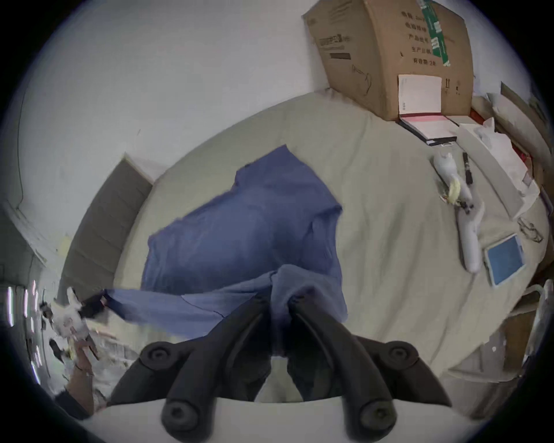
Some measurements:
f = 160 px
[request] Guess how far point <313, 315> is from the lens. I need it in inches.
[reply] 2.8 in
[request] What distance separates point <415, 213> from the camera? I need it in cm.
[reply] 22.2 cm
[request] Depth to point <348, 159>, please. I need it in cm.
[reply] 34.8 cm
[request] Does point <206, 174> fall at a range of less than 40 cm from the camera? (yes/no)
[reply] no
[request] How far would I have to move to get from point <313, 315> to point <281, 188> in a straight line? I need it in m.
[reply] 0.323 m
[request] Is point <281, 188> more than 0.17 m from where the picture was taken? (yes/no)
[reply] yes
